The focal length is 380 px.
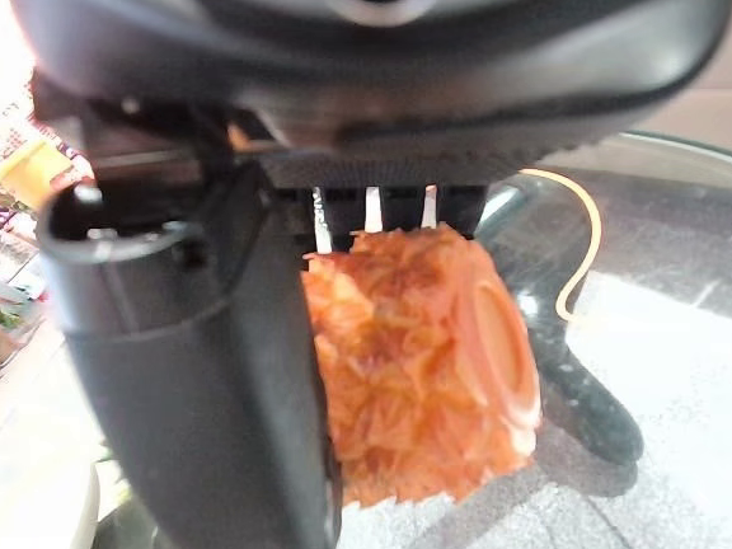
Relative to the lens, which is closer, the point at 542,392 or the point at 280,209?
the point at 280,209

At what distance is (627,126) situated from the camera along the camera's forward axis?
0.06 meters

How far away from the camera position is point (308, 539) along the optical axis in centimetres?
6.9

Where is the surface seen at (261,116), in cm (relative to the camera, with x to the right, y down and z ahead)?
(-1.4, -2.1, 5.1)

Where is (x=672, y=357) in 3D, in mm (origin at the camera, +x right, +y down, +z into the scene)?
(124, 34, 155)

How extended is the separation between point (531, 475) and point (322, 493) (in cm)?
12.2

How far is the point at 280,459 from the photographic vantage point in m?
0.06

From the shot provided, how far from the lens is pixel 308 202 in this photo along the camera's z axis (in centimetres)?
9.9

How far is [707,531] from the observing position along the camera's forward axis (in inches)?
4.52

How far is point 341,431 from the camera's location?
83 mm

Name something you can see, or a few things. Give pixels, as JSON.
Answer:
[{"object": "pineapple", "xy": [414, 370]}]

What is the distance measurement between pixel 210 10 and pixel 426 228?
7.0cm

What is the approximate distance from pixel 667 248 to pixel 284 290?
8.20 inches

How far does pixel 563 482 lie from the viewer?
5.75 inches

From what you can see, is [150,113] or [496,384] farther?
[496,384]

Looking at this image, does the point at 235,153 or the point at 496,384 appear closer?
the point at 235,153

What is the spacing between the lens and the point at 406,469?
82 mm

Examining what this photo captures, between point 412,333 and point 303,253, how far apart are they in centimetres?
4.0
